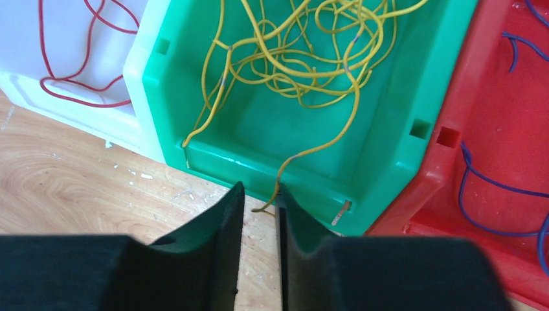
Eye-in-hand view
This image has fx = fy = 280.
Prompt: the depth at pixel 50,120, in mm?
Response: 219

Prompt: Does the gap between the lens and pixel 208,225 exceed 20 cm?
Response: no

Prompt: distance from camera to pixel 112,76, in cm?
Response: 20.9

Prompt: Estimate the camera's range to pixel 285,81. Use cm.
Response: 18.6

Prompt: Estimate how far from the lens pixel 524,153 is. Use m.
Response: 0.167

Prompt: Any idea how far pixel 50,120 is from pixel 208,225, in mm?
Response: 210

